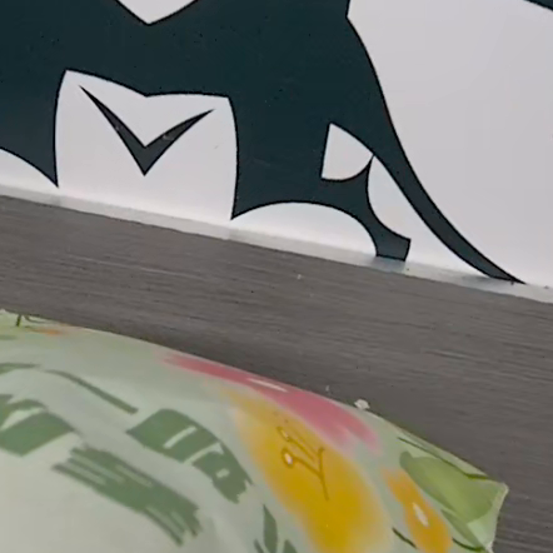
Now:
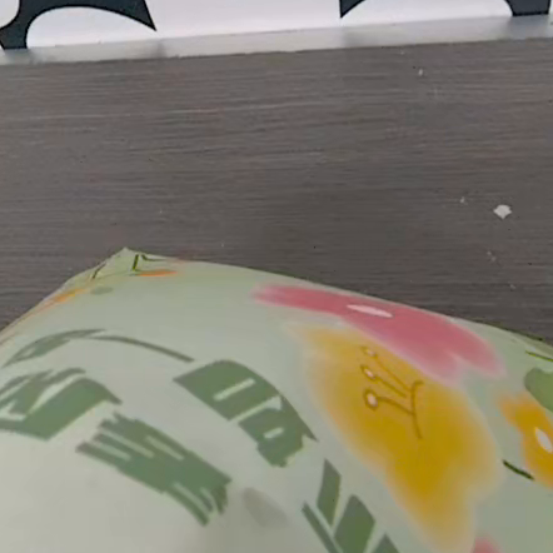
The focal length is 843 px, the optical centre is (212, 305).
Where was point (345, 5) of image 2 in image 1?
[237, 209]
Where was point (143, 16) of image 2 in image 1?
[48, 170]
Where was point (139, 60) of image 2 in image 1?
[36, 205]
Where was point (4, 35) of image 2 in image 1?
out of view
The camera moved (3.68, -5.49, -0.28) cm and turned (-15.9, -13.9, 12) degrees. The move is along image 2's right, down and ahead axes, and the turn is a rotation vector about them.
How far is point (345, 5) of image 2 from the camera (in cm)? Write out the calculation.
Match in image 1: (237, 209)
Lens distortion: small, but non-square pixels can throw off triangulation
Estimated depth ≈ 50.9 cm
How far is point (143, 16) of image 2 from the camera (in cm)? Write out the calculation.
Match in image 1: (48, 170)
Lens distortion: small, but non-square pixels can throw off triangulation
Estimated depth ≈ 54.9 cm
